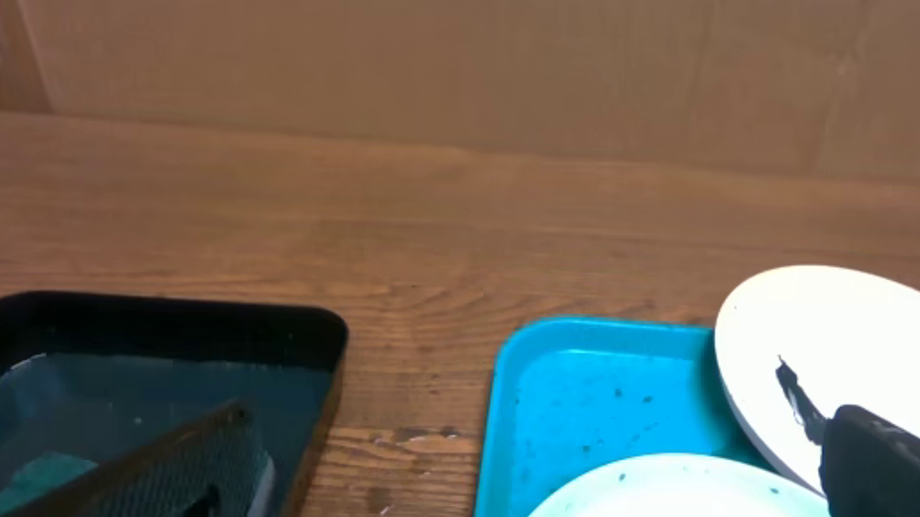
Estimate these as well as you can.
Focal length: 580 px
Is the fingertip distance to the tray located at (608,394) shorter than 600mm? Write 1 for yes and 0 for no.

1

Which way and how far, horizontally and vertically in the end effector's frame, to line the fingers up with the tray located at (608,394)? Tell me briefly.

Move 37mm to the right and 155mm down.

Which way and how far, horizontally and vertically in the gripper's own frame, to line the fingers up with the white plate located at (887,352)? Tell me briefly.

Go 213mm to the right and 154mm down.

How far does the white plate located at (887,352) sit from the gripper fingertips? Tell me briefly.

Looks like 340mm.

